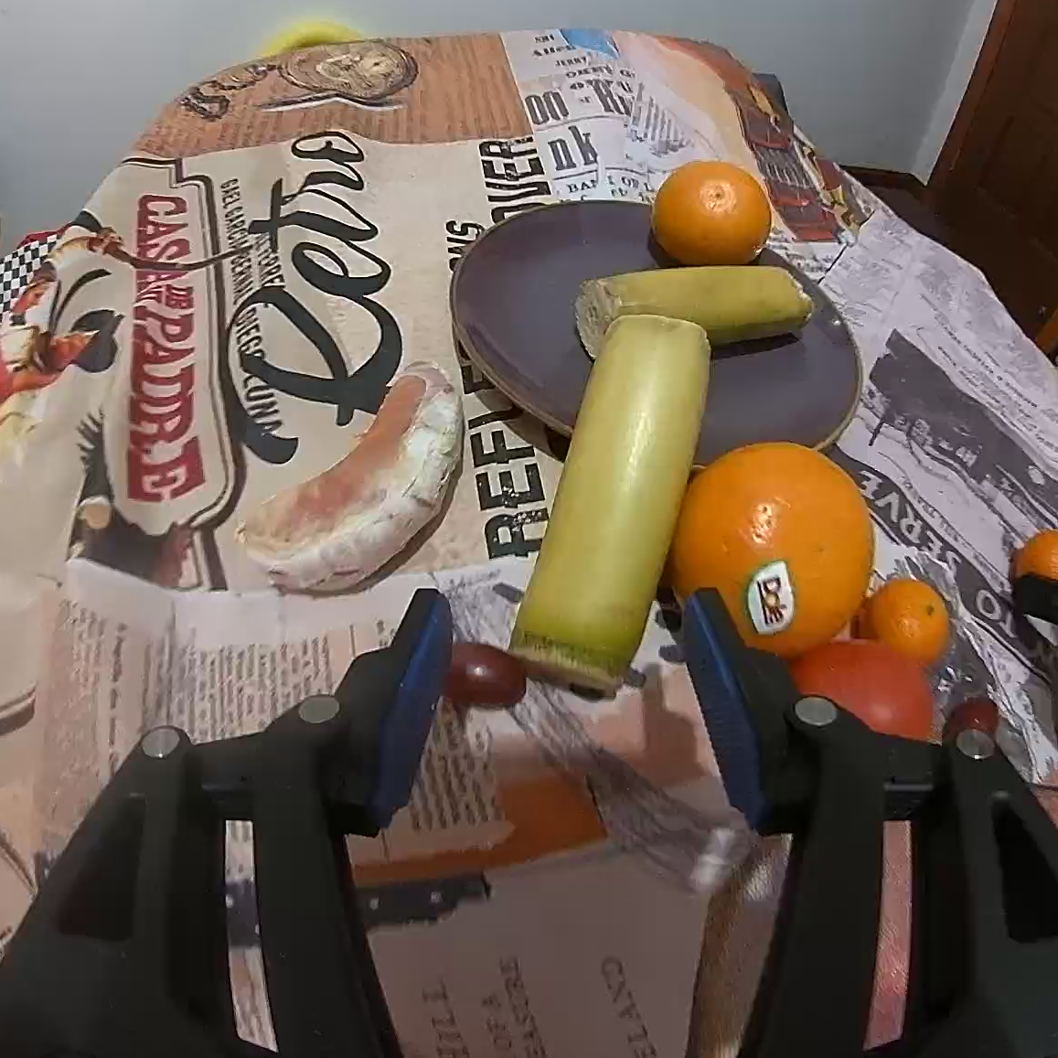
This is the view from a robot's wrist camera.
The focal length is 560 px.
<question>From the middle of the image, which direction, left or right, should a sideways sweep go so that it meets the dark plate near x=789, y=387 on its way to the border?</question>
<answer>right</answer>
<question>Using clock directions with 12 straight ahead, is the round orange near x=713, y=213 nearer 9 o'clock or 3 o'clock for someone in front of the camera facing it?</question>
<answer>9 o'clock</answer>
